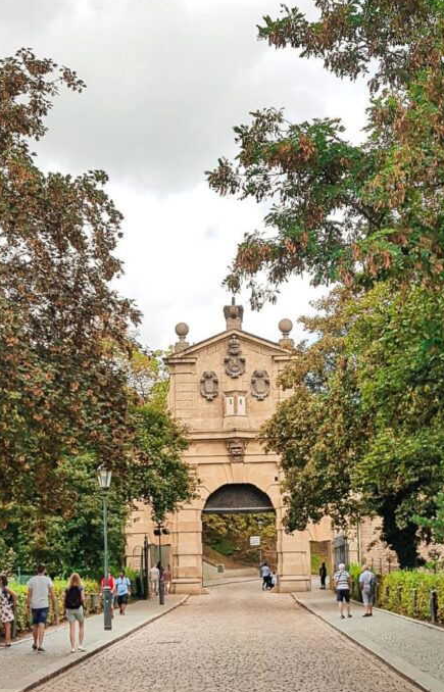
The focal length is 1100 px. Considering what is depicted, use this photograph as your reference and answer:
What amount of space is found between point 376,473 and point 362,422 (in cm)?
285

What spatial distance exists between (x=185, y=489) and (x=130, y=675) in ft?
110

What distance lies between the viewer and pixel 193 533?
2330 inches

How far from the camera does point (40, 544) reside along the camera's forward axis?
3935 centimetres

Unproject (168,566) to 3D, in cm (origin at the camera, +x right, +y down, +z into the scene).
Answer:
(-287, 1197, 6036)

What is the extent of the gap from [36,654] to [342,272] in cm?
1287

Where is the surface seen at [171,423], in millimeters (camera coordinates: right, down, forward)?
(-2392, 3681, 52969)

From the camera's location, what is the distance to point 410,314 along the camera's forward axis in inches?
794

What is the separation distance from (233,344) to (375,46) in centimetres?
4681

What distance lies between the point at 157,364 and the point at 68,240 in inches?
1956

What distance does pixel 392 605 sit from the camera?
34908mm

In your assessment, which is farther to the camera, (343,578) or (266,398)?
(266,398)

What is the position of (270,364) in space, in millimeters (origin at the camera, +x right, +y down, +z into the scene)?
(2727, 1041, 61087)

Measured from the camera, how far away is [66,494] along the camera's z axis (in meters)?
20.9

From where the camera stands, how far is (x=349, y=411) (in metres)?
33.2

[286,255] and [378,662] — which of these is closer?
[286,255]

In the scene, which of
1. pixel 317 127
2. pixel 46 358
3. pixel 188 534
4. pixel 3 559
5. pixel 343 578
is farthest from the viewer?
pixel 188 534

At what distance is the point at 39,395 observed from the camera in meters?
16.1

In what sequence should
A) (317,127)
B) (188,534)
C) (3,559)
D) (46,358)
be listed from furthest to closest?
(188,534) → (3,559) → (46,358) → (317,127)

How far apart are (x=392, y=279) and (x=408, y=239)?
1.25 meters

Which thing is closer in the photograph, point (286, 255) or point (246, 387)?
point (286, 255)

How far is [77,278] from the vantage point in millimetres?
18676

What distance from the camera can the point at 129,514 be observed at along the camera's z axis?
4829 cm
